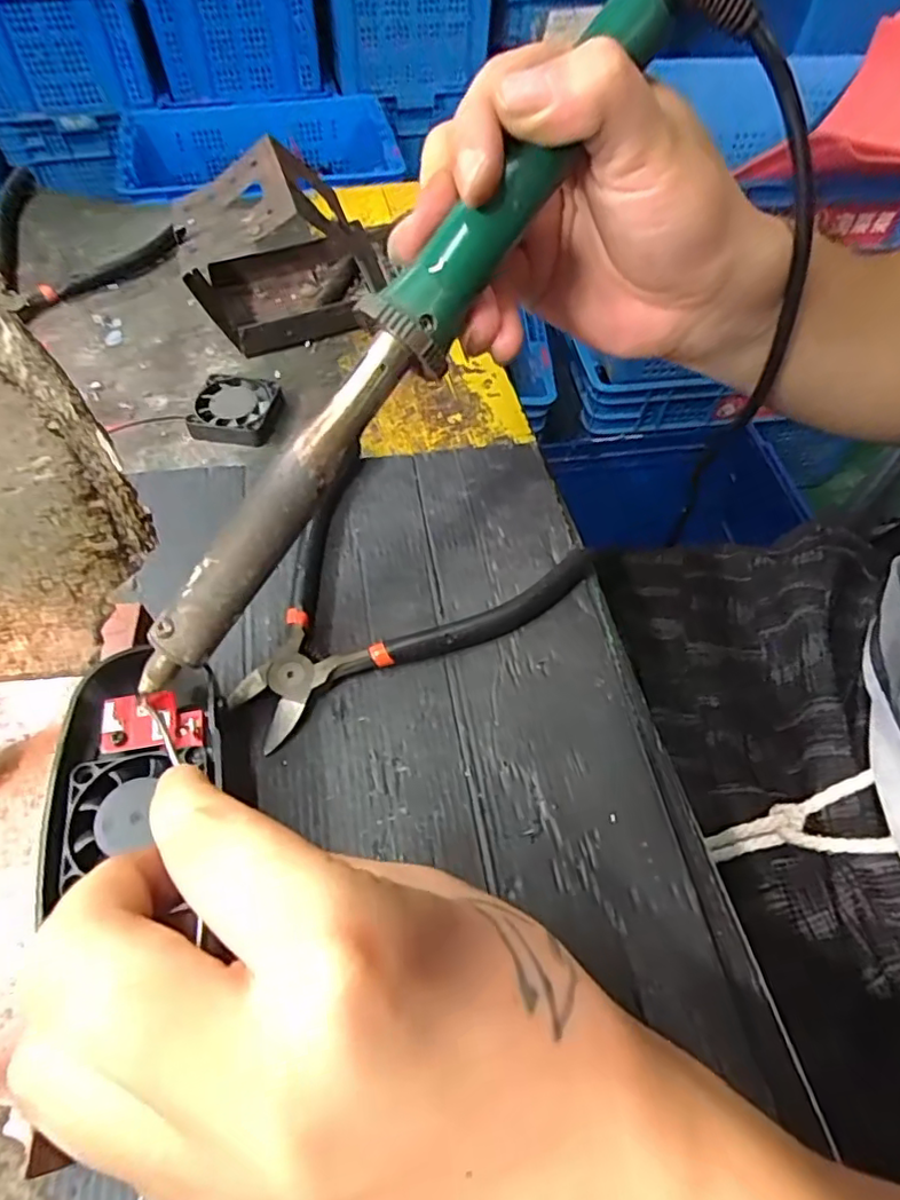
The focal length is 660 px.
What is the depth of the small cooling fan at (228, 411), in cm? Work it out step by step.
Edge pixels: (186, 417), (279, 417)
Actual size ≈ 4.9 cm
Size in the image = 279 - 186 = 93 px
Depth = focal length * actual size / size in the image = 660 * 4.9 / 93 = 34.8 cm
